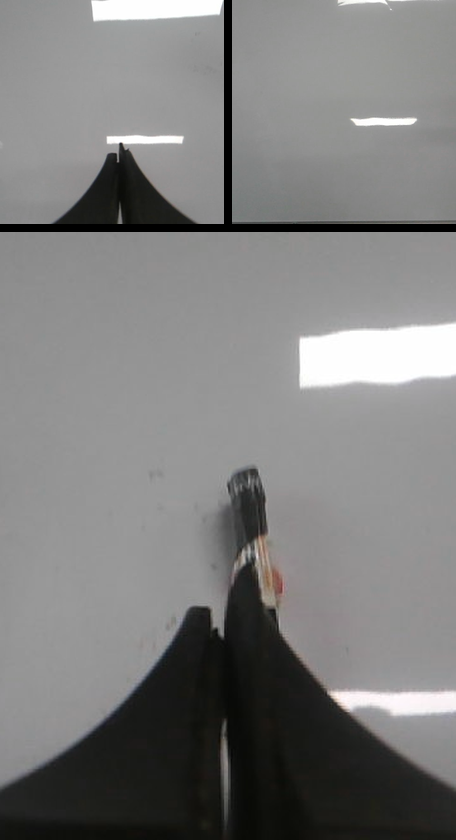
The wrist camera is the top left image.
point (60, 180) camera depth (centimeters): 34.4
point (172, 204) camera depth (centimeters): 33.2
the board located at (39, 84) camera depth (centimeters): 36.5
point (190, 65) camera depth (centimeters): 35.6
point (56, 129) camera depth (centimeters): 35.4
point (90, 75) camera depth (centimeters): 36.2
